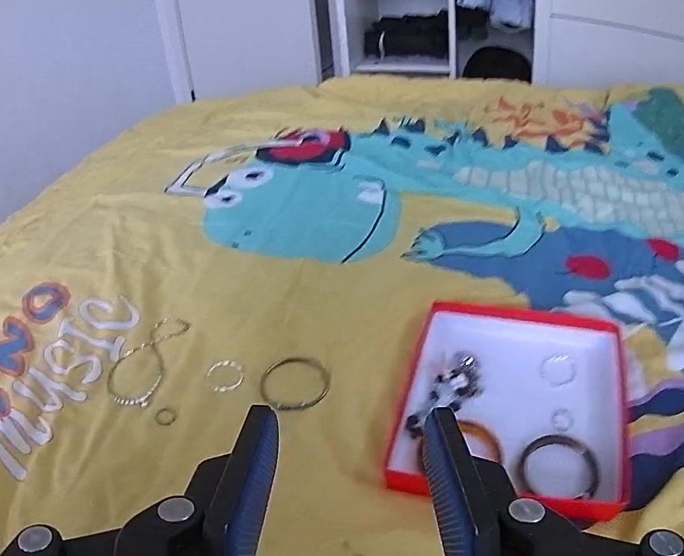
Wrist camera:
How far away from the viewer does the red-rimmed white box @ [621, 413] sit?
37.0 cm
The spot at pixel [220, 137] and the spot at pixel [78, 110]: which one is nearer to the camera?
the spot at pixel [220, 137]
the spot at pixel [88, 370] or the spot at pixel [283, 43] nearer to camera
the spot at pixel [88, 370]
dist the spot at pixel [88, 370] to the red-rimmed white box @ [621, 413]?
57.7 cm
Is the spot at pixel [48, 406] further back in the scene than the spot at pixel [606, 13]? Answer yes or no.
no
